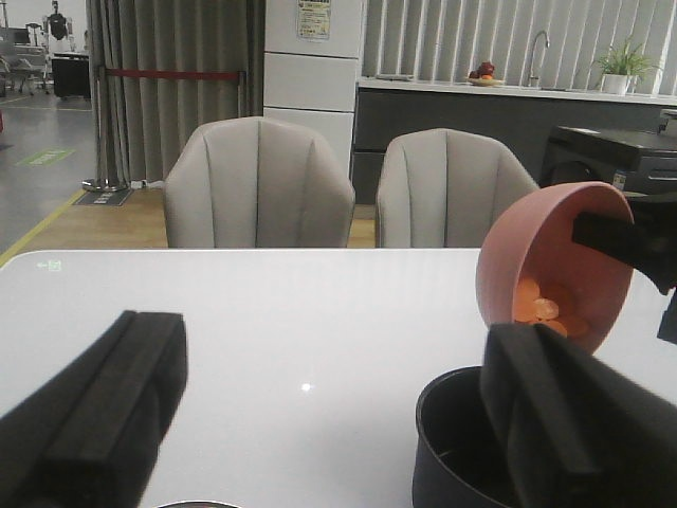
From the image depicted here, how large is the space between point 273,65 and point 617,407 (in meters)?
3.301

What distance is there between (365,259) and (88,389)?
0.849 meters

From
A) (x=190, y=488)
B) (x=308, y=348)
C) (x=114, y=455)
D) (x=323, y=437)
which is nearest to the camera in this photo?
(x=114, y=455)

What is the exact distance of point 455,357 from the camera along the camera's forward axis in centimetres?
64.8

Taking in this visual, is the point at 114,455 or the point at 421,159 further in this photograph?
the point at 421,159

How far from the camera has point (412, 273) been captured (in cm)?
88.6

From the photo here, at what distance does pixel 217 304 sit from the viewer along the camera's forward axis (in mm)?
736

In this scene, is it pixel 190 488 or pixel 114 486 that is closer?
pixel 114 486

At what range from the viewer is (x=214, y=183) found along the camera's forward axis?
4.438 ft

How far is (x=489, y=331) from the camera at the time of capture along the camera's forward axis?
10.7 centimetres

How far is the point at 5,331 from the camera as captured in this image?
2.081 ft

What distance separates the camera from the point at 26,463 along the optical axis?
69mm

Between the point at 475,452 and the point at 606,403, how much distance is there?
44.8 cm

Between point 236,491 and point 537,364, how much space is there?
407 millimetres

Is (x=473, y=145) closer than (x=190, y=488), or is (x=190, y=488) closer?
(x=190, y=488)

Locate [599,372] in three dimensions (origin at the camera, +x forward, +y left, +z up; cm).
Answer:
(8.5, -4.2, -2.3)

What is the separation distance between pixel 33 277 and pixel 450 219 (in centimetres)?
104.9

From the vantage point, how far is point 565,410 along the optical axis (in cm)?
8.4

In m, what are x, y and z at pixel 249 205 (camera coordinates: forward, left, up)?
(1.409, 0.245, 0.067)

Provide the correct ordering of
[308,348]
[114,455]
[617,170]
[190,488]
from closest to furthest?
1. [114,455]
2. [190,488]
3. [308,348]
4. [617,170]

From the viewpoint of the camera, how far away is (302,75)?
10.501ft

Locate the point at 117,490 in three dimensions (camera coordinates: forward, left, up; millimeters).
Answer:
(77, 33, -38)

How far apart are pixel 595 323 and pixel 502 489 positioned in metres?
0.171
